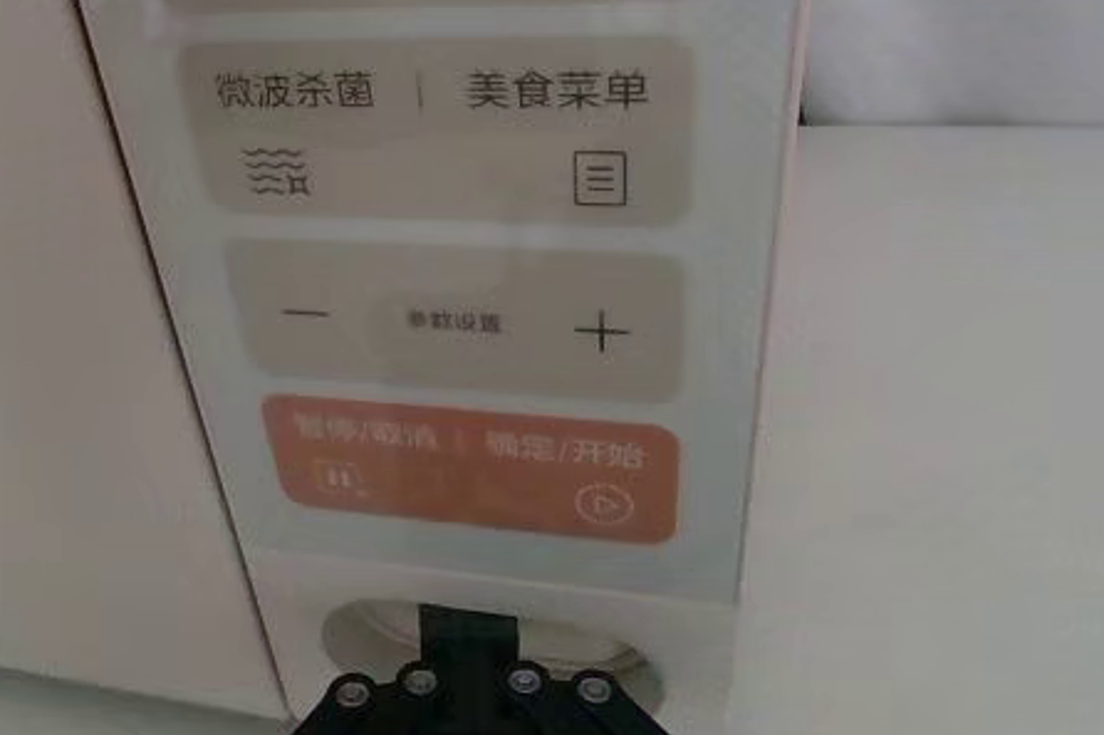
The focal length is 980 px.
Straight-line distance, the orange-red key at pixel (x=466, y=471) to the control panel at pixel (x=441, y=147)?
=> About 5.1 cm.
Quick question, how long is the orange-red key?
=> About 5.8 cm.
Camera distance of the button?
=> About 14.4 cm.
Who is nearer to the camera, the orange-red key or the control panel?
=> The control panel.
